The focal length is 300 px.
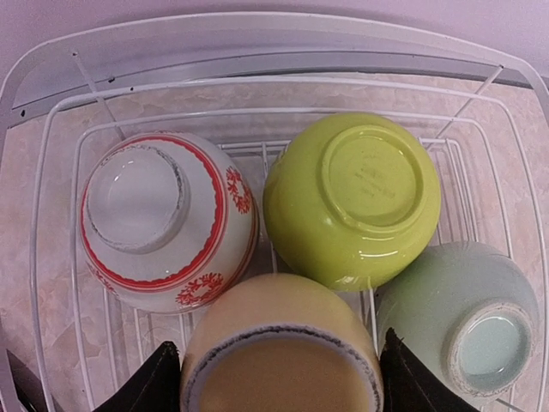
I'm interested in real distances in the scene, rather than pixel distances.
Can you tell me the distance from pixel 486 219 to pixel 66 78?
1.329 ft

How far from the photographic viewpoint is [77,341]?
0.174 metres

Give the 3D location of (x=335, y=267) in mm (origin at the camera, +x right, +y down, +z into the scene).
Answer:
(31, 31, 151)

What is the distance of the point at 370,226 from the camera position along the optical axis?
139 mm

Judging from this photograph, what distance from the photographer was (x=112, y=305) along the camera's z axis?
18.4 cm

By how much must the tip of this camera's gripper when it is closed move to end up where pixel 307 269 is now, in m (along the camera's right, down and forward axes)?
(0.016, -0.016, 0.070)

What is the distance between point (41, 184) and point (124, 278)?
141 millimetres

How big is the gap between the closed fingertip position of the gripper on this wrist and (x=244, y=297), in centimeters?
2.4

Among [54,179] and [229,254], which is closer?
[229,254]

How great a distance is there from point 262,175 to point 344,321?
0.481ft

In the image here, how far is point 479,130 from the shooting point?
250mm

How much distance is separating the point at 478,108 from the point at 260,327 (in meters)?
0.319

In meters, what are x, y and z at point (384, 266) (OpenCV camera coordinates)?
(0.055, 0.030, 0.143)

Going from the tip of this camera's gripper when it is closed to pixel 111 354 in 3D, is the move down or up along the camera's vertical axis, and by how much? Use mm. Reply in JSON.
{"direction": "down", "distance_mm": 55}

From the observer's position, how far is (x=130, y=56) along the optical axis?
21.7 cm

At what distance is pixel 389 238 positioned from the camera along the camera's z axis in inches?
5.57

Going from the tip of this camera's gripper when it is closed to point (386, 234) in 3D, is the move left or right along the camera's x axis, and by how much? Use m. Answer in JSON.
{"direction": "right", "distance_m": 0.052}

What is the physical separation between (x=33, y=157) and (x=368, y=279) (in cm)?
26.9

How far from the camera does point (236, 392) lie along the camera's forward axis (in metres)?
0.067

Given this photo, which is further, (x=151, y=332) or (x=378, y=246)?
(x=151, y=332)

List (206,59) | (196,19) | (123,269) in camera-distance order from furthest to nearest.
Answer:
(206,59), (123,269), (196,19)

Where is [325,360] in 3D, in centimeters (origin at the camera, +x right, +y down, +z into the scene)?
(1.3, 4.0, 7.1)

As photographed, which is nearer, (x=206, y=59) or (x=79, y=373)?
(x=79, y=373)

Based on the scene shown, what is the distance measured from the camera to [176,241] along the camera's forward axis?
0.131 metres

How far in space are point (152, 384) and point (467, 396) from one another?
0.147 metres

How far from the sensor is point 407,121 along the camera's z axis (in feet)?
0.797

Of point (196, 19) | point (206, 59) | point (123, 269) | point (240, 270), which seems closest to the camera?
point (196, 19)
